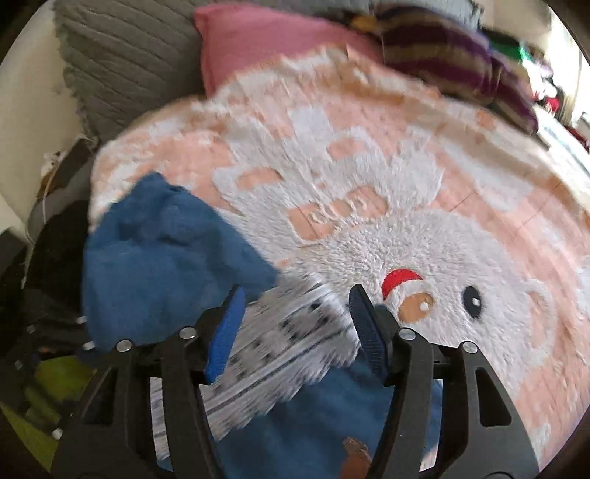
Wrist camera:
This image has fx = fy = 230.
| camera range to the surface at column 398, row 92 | 34.8 centimetres |
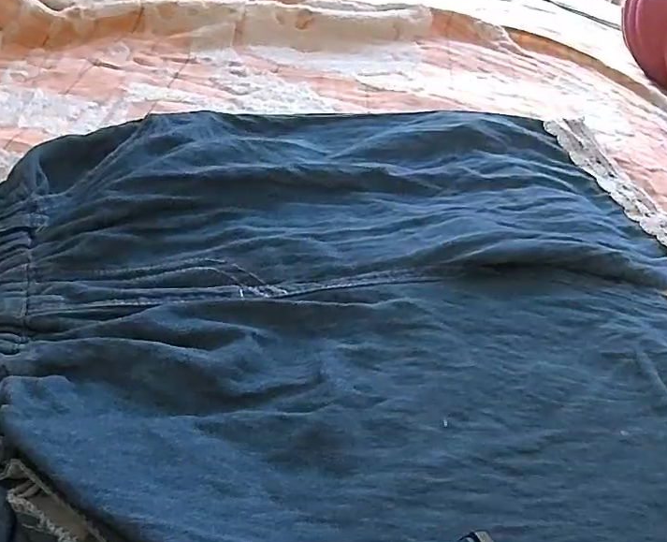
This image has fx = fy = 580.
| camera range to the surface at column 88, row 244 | 23.6 centimetres |
